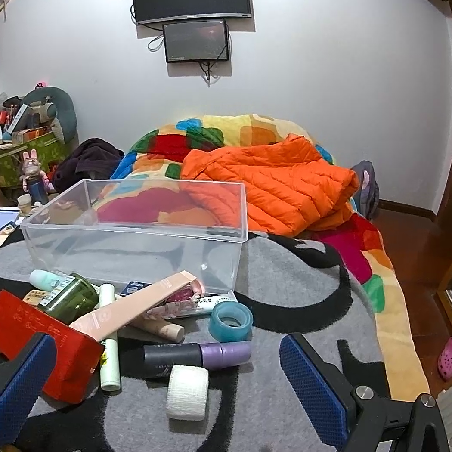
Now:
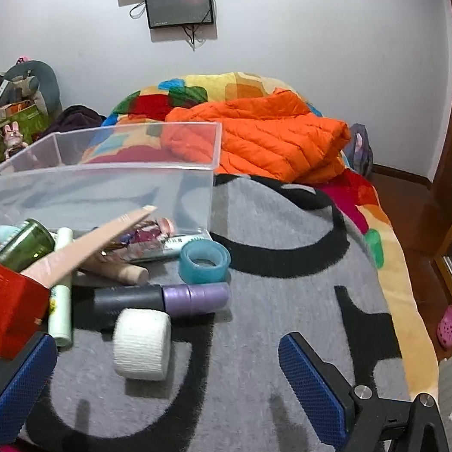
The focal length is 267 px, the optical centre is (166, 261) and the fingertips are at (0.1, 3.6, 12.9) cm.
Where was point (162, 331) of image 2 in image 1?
[205, 384]
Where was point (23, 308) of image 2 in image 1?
[80, 361]
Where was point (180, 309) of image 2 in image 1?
[214, 363]
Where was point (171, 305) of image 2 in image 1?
[207, 361]
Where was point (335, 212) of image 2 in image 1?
[342, 270]
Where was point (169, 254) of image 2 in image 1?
[201, 312]
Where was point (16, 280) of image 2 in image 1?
[74, 336]
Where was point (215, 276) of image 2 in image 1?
[241, 334]
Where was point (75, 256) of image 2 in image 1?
[123, 315]
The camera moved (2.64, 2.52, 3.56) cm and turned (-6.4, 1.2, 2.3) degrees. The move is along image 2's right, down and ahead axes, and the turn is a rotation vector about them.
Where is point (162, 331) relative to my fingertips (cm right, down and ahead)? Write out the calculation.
Match in image 1: (205, 384)
Lens distortion: too large to triangulate
Depth ≈ 12.8 cm
Right of the camera = (x - centre x) · depth / focal length = (162 - 166) · 12.8 / 267 = -0.2 cm
Down from the camera = (y - centre y) · depth / focal length = (331 - 261) · 12.8 / 267 = 3.4 cm
Offset = (right, down, depth) - fingertips = (-0.2, 3.4, 12.8) - (0.1, 3.6, 12.9) = (-0.3, -0.2, -0.1) cm
Between the fingers? yes
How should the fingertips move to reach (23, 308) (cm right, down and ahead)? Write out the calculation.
Match in image 1: (80, 361)
Lens distortion: too large to triangulate
Depth ≈ 15.0 cm
Right of the camera ≈ -9.1 cm
Down from the camera ≈ 3.0 cm
Offset = (right, down, depth) - fingertips = (-9.1, 3.0, 15.0) - (0.1, 3.6, 12.9) = (-9.2, -0.6, 2.1) cm
Between the fingers? no
